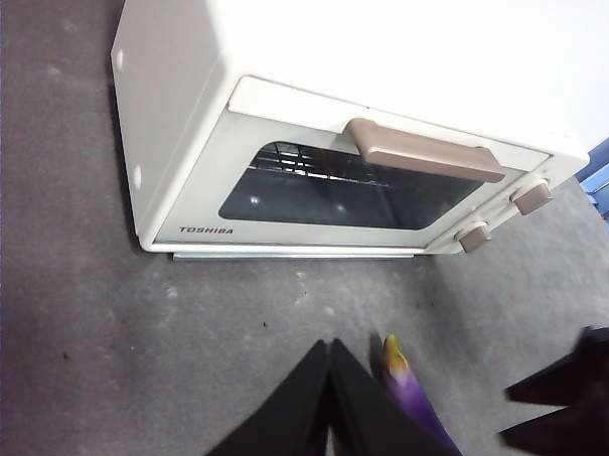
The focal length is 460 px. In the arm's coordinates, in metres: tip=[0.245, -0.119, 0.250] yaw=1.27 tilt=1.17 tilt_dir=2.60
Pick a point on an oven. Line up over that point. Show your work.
Oven: at (202, 60)
Where the gripper would land: below the picture
Gap right in the picture ≈ -0.059 m
Gap up in the picture ≈ 0.169 m
Picture right, in the arm's axes = (cos(yaw), sin(yaw)) = (cos(1.27), sin(1.27)) = (0.296, 0.955)
Picture up, in the arm's axes = (-sin(yaw), cos(yaw)) = (-0.955, 0.296)
Move = gap right × picture right + gap up × picture up = -0.059 × (0.296, 0.955) + 0.169 × (-0.955, 0.296) = (-0.179, -0.006) m
New position = tip + move = (0.245, -0.119) + (-0.179, -0.006) = (0.066, -0.125) m
Length of the move = √((-0.179)² + (-0.006)²) = 0.179 m
Lined up before moving (within 0.02 m)? 0.179 ≥ 0.02, so no
